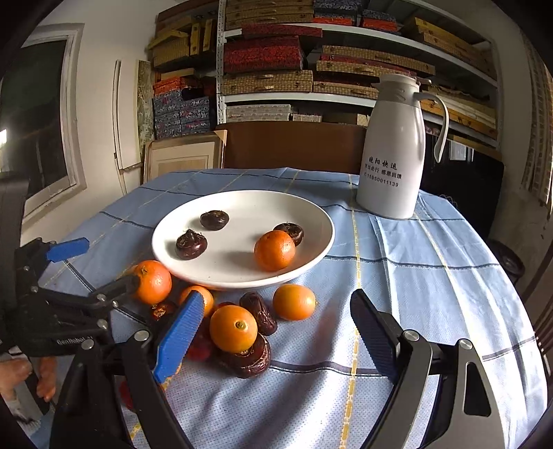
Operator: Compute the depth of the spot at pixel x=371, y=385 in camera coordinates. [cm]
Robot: 13.2 centimeters
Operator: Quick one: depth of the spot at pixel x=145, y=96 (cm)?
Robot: 108.9 centimeters
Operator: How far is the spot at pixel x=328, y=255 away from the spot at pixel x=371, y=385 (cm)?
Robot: 18.5 centimeters
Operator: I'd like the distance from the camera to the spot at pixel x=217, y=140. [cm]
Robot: 113.8 centimeters
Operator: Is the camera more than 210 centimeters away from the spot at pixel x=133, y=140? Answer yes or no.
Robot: no
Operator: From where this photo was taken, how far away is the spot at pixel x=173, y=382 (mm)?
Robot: 133 millimeters
